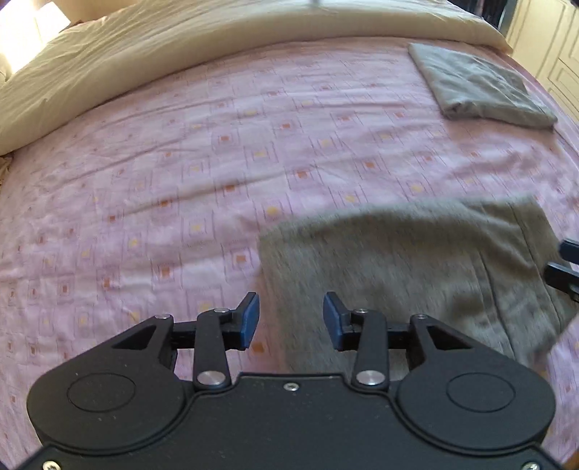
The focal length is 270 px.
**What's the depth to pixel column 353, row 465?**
1.4 inches

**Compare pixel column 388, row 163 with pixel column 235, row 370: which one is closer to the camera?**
pixel column 235, row 370

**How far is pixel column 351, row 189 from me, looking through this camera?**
11.2 inches

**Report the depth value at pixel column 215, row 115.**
14.2 inches

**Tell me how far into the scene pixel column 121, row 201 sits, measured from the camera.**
11.9 inches

